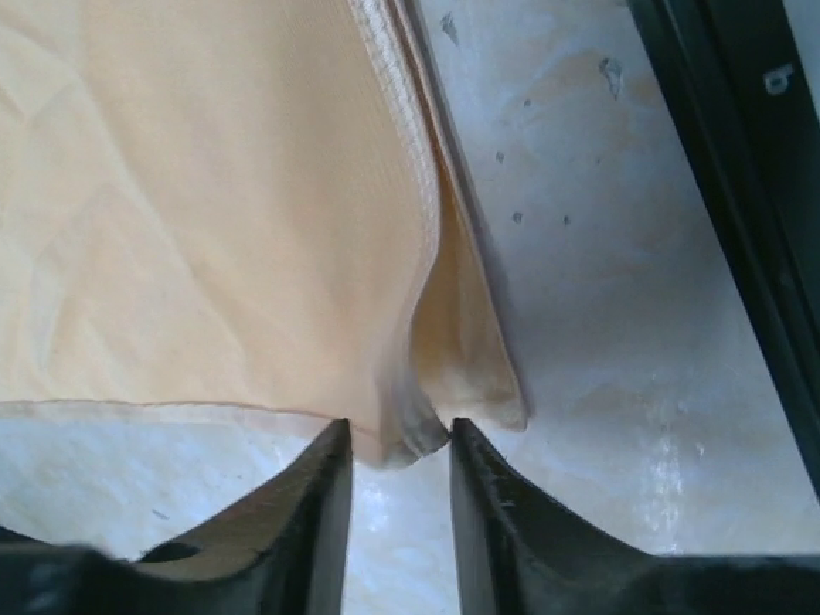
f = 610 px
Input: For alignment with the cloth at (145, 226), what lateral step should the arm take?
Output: Estimate: 0.075 m left.
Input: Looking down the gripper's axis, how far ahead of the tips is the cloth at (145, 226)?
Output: That'd be 0.060 m.
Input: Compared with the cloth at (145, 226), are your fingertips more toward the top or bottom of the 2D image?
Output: The fingertips are nearer the bottom of the 2D image than the cloth at (145, 226).
